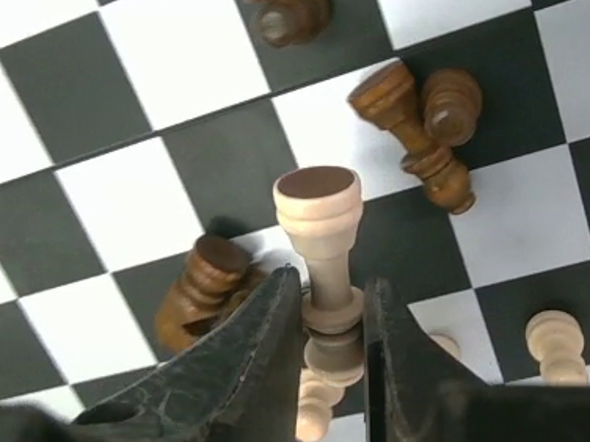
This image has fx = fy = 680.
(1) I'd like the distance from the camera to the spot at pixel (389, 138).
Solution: 18.1cm
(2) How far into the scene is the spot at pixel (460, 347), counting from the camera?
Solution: 20.3cm
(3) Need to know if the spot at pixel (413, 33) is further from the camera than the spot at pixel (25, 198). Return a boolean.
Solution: false
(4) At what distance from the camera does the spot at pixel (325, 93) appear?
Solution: 17.9cm
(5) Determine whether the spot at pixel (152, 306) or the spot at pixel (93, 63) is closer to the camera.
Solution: the spot at pixel (93, 63)
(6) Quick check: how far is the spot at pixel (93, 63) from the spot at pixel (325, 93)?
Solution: 6.5cm
